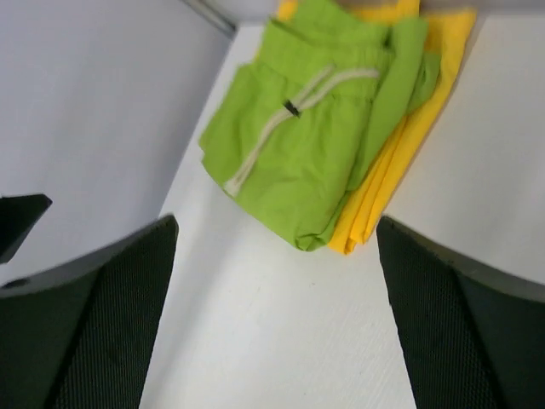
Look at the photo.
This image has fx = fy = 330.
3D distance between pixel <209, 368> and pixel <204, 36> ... 55 cm.
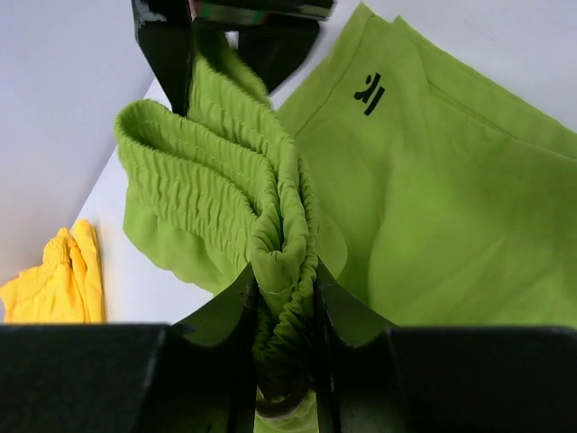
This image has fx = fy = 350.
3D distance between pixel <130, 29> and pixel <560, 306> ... 57 cm.
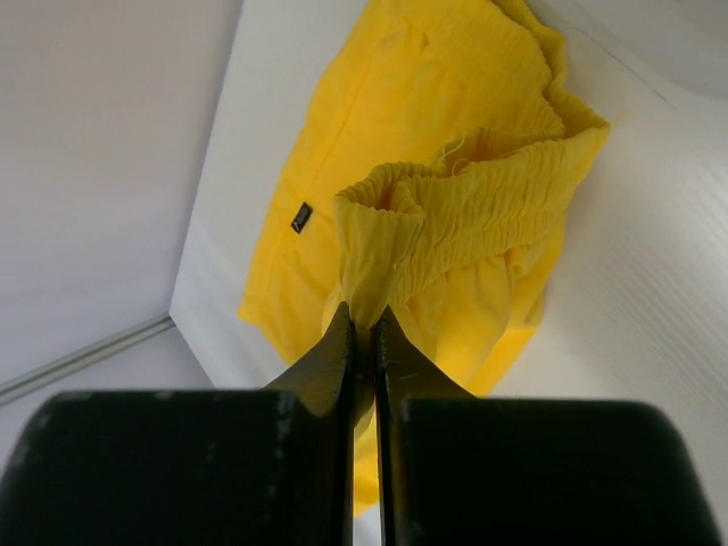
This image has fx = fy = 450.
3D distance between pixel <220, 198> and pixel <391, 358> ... 56 cm.
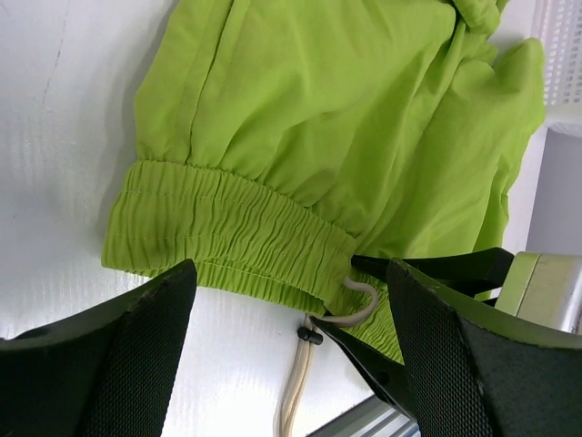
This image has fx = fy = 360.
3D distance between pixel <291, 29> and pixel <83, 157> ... 12 cm.
